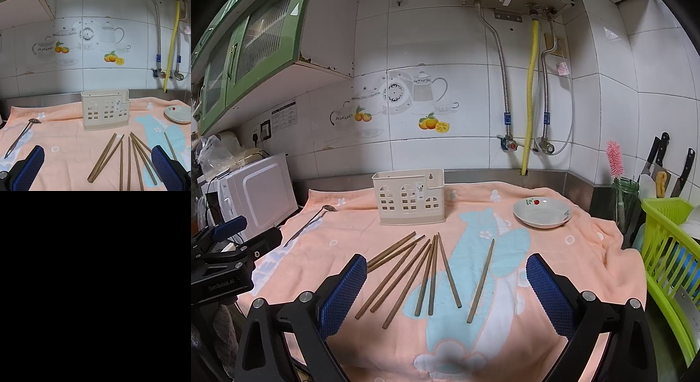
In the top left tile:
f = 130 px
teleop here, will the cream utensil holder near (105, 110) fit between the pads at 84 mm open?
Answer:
nope
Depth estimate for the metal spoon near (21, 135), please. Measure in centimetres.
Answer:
43.9
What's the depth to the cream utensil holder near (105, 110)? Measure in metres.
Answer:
0.496
